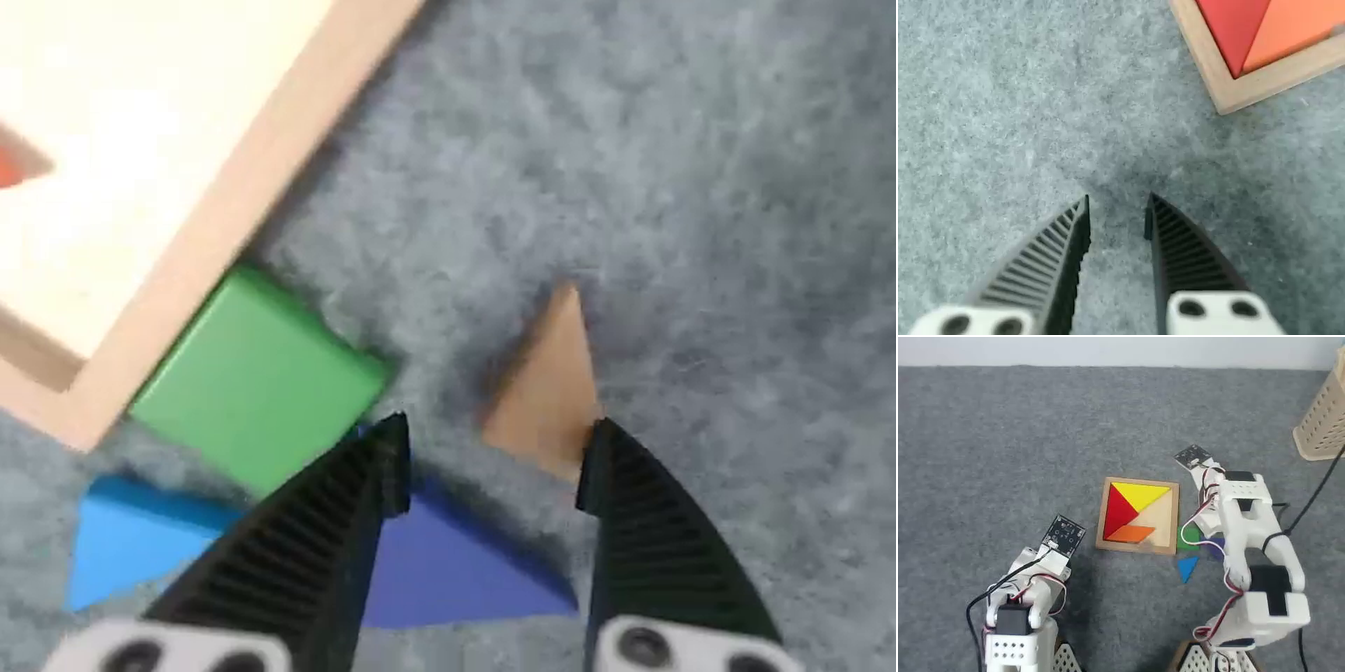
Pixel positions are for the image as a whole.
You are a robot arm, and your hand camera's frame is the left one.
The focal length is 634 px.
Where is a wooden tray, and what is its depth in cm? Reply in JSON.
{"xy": [239, 226], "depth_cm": 10.6}
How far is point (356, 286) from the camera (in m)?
0.120
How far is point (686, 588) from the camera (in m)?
0.083
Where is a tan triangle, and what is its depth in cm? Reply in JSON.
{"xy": [546, 385], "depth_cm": 11.9}
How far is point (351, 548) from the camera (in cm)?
9.3
